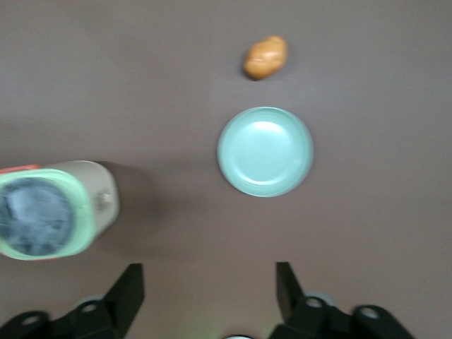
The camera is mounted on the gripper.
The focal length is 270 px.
Before I go further, how long is the potato seen at <267, 56>? About 9.8 cm.
I'm about to grab the green plate seen at <265, 152>. How wide is it? About 20.8 cm.
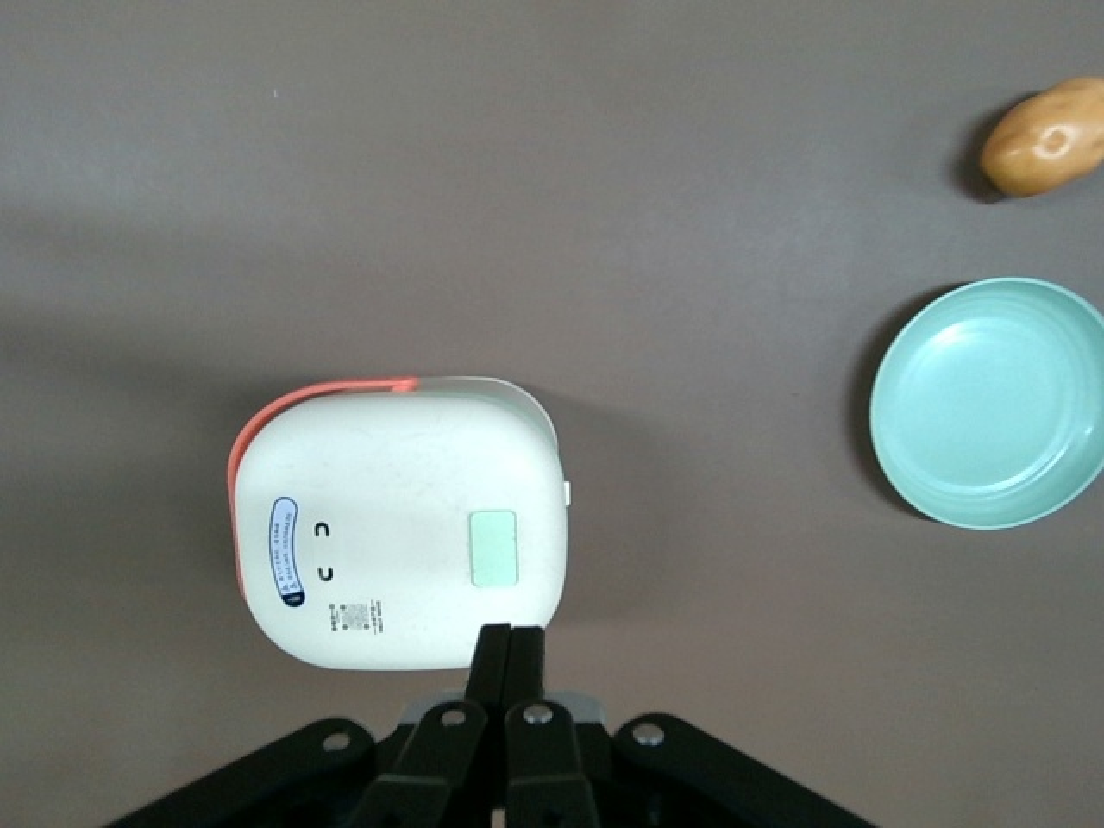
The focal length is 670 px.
Before I go further, how long is the pale green button seen at <492, 526>? About 4.3 cm.
I'm about to grab the pale green button seen at <492, 526>. How wide is it? About 2.5 cm.
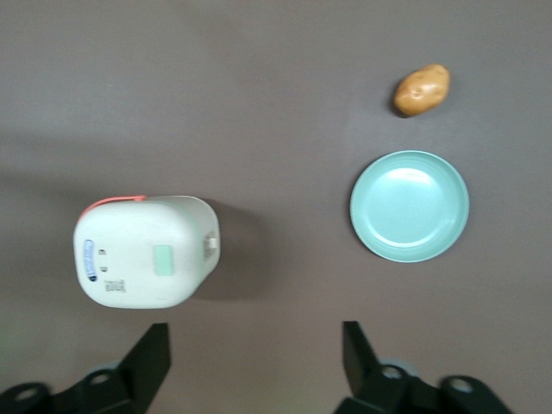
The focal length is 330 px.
I'm about to grab the pale green round plate seen at <409, 198>. How wide is it? About 20.2 cm.
